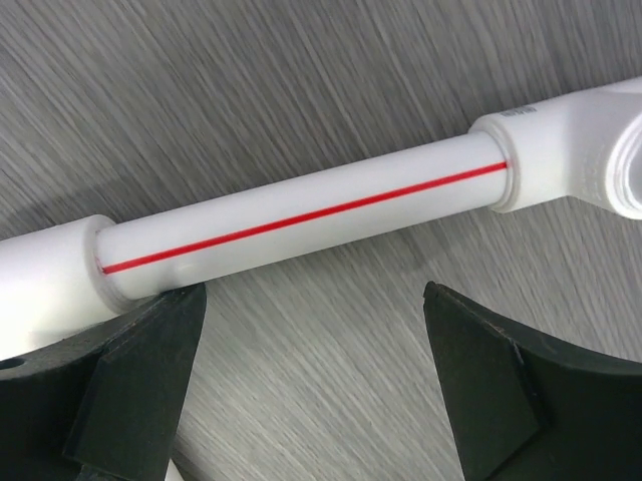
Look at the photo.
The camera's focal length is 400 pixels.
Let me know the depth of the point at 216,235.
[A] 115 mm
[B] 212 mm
A
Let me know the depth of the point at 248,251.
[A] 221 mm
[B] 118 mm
B
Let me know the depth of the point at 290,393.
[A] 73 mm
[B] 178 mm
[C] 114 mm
B
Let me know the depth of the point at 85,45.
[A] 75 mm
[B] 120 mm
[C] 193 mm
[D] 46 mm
B
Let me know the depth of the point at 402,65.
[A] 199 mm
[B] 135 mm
B
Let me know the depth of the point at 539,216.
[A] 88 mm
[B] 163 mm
B
